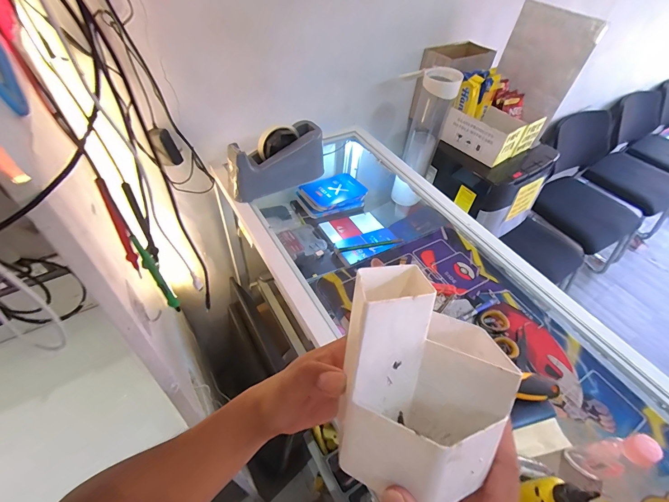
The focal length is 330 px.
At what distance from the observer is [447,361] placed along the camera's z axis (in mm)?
220

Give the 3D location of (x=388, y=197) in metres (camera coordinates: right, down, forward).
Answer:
(0.169, -0.165, 1.009)

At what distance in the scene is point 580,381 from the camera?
1.460ft

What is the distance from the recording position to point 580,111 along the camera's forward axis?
1556 millimetres

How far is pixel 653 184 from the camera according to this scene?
1.821 metres

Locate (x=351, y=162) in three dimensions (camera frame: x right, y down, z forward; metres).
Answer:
(0.049, -0.255, 0.939)

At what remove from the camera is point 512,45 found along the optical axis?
0.859 meters

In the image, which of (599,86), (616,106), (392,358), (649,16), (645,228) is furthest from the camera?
(645,228)

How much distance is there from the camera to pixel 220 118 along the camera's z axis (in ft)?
2.305

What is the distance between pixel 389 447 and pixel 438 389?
54mm

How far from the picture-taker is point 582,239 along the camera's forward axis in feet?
5.328

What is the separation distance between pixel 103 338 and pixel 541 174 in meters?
1.162

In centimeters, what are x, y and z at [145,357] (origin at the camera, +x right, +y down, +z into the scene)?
(-21.6, 12.2, 37.2)

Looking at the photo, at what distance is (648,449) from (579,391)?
13.3 cm

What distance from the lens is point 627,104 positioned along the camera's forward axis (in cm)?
168.4

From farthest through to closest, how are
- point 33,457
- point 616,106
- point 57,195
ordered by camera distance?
point 616,106 > point 33,457 > point 57,195

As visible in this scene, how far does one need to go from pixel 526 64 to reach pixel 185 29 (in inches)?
32.54

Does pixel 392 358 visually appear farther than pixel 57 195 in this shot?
No

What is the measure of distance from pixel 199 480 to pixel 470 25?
3.778ft

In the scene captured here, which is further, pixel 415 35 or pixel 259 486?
pixel 259 486

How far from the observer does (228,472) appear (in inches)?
12.64

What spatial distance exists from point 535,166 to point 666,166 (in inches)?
70.66

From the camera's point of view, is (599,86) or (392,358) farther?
(599,86)
